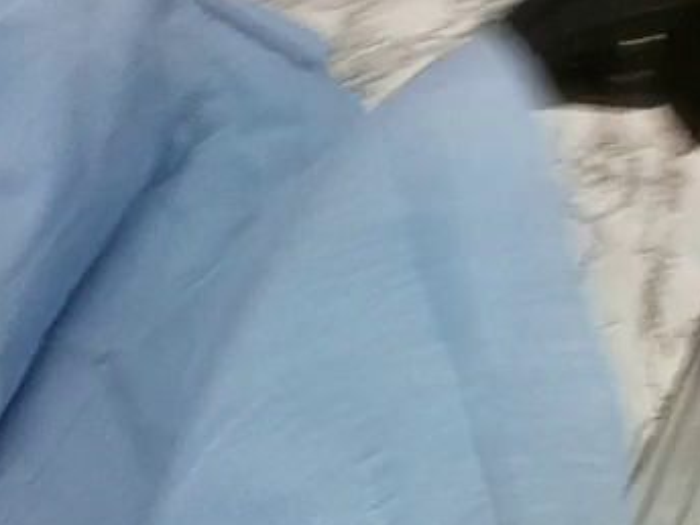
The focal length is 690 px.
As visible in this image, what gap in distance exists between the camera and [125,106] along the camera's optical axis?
409mm

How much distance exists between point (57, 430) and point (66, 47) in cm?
22.0

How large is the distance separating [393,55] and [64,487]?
405 millimetres

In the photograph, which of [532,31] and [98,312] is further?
[98,312]

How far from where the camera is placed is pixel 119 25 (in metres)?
0.399

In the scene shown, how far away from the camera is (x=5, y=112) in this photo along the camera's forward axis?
1.095 feet

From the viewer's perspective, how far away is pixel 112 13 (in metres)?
0.395

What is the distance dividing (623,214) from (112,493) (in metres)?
0.421

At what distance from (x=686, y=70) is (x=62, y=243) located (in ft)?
1.069

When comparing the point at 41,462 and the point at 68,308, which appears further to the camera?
the point at 68,308

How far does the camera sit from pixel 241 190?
462mm

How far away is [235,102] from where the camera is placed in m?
0.495

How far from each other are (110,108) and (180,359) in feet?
0.520

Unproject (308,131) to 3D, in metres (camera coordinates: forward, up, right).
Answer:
(0.492, 0.095, -0.031)

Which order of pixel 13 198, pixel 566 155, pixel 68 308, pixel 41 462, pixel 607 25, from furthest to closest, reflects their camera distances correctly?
pixel 566 155
pixel 68 308
pixel 41 462
pixel 13 198
pixel 607 25

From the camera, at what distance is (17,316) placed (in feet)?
1.136

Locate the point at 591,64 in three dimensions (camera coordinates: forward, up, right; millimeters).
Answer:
(202, 64, 74)

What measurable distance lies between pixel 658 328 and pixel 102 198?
39.4 centimetres

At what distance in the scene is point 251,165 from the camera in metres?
0.472

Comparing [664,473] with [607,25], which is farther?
[664,473]

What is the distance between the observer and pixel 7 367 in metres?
0.345

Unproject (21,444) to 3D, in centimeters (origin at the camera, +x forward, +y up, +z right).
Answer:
(36.2, -10.1, -19.5)

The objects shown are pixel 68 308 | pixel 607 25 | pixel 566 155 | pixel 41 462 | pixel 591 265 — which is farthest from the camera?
pixel 566 155
